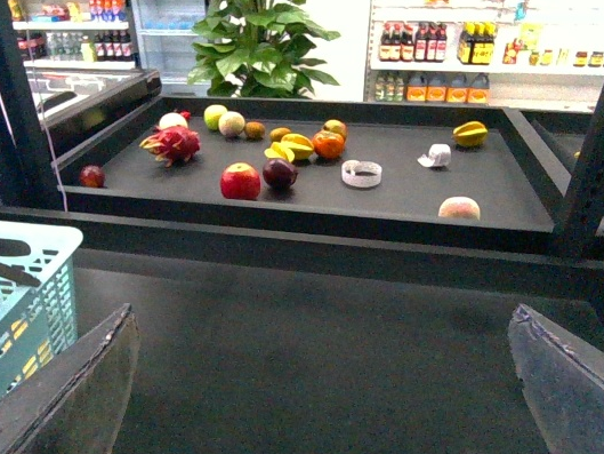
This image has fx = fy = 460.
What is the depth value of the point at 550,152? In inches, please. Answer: 44.2
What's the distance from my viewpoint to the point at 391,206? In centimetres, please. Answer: 102.9
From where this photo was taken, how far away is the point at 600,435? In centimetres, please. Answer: 7.8
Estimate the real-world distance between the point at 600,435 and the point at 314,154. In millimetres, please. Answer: 1188
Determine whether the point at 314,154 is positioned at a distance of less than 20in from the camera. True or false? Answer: False.
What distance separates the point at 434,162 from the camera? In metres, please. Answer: 1.199
